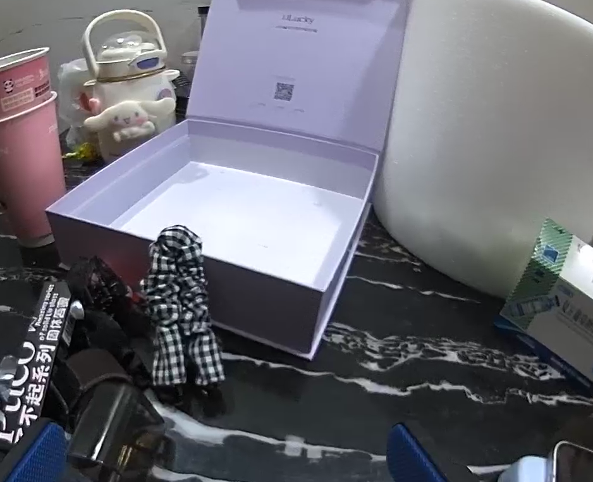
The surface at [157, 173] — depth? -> Approximately 15.6 in.
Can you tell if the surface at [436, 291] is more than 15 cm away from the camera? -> yes
